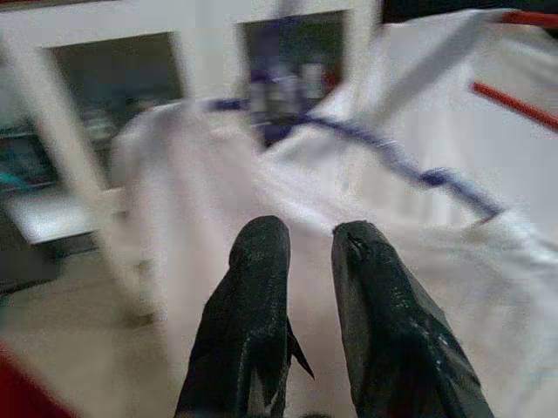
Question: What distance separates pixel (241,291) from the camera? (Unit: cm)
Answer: 6.7 centimetres, roughly.

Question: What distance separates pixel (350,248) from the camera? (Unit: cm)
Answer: 7.9 centimetres, roughly.

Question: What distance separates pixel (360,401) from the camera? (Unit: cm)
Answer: 6.9 centimetres, roughly.

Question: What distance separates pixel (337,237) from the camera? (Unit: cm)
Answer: 9.0 centimetres, roughly.

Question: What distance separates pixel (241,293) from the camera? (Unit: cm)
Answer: 6.7 centimetres, roughly.

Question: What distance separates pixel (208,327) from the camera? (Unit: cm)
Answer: 6.4 centimetres, roughly.

